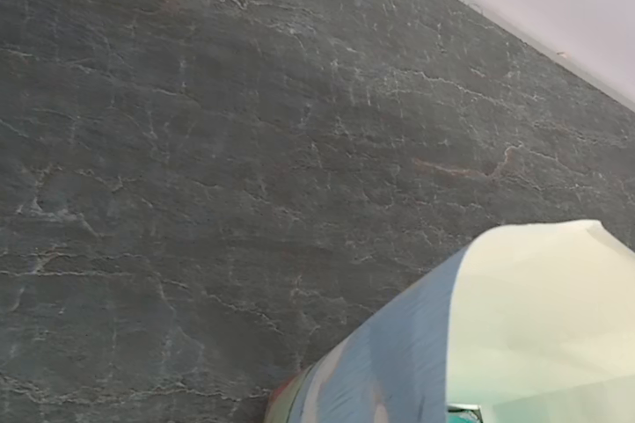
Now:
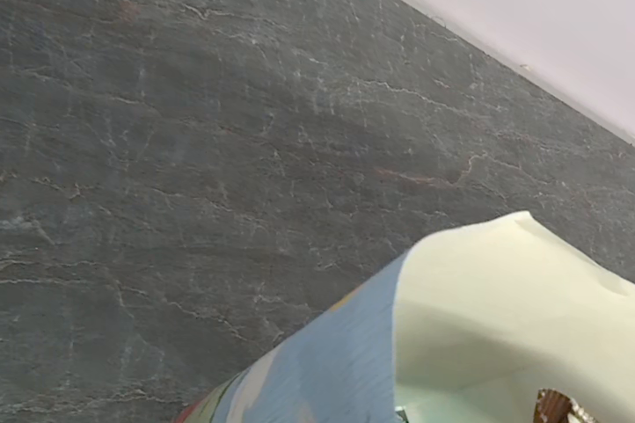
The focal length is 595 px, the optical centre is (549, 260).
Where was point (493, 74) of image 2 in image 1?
[530, 62]
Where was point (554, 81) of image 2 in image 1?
[592, 69]
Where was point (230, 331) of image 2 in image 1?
[268, 324]
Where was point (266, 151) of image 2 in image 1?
[303, 143]
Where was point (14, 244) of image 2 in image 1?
[60, 236]
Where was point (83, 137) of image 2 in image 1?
[125, 129]
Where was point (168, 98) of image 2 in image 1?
[208, 89]
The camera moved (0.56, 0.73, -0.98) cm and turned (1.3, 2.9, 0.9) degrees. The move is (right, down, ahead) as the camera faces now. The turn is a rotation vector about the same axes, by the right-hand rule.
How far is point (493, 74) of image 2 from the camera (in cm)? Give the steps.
Match in image 1: (530, 62)
Lens distortion: small, but non-square pixels can throw off triangulation
Estimated depth ≈ 61.8 cm
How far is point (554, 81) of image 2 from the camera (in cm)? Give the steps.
Match in image 1: (592, 69)
Lens distortion: small, but non-square pixels can throw off triangulation
Estimated depth ≈ 67.7 cm
